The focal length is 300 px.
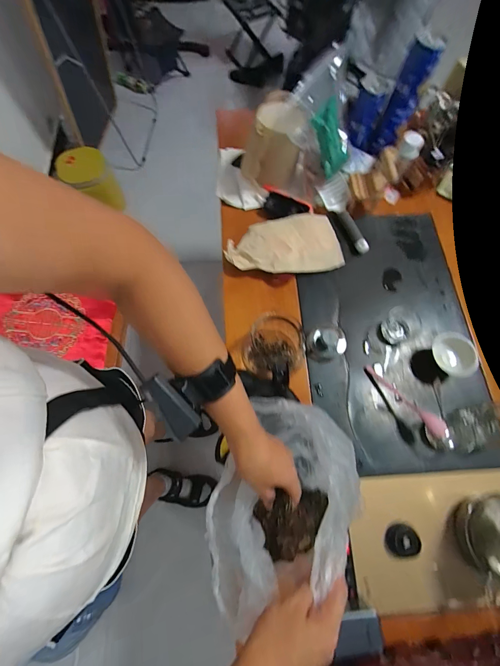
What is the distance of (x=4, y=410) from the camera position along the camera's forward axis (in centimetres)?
20.8

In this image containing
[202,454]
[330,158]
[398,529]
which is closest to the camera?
[398,529]

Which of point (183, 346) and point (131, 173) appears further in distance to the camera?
point (131, 173)

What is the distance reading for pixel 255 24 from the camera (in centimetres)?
172.4

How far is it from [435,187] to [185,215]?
4.630 feet

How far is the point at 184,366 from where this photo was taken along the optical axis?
30.8 cm

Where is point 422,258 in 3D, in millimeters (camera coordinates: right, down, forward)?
(417, -180, 727)

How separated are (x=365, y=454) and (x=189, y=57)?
2173 millimetres

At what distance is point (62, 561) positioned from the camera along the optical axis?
0.249m

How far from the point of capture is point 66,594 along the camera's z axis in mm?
262

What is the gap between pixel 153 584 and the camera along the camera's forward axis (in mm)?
986

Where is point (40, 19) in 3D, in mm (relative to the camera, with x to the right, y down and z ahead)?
(-701, -1053, 1009)

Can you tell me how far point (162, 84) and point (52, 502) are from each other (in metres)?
2.222

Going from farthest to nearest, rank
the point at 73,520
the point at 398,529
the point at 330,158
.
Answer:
the point at 330,158 → the point at 398,529 → the point at 73,520

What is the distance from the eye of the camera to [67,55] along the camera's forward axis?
110.0 cm

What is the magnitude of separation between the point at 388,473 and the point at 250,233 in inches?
22.48

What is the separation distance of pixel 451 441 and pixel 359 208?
55.7 cm

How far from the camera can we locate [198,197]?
178.0 centimetres

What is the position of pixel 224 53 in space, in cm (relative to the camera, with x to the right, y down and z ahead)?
(-16.4, -182.9, 196.9)

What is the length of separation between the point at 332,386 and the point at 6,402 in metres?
0.534

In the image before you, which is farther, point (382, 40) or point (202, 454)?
point (382, 40)

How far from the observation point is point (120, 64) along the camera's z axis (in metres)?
1.796

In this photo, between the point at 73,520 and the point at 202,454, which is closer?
the point at 73,520
